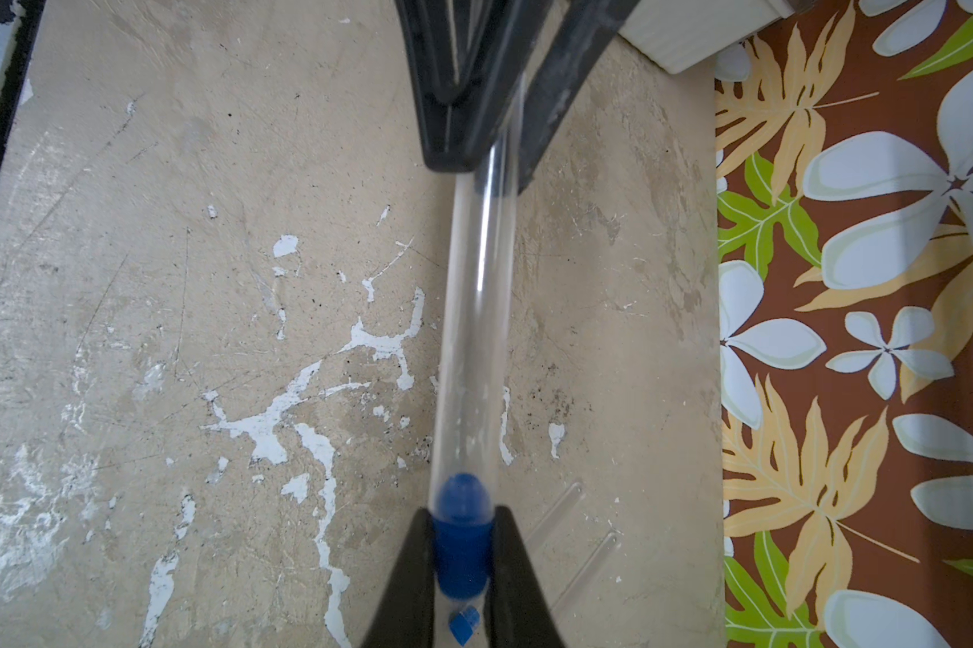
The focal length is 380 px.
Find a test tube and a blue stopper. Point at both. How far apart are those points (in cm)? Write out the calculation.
Test tube: pixel (483, 222), depth ≈ 8.5 cm
Blue stopper: pixel (464, 534), depth ≈ 8.1 cm
Difference across the image ≈ 6.2 cm
Depth difference = 8.5 − 8.1 = 0.4 cm
Distance = √(difference across the image² + depth difference²) = √(6.2² + 0.4²) = 6.2 cm
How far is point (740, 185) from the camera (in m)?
0.588
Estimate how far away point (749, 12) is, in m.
0.410
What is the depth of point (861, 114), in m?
0.484
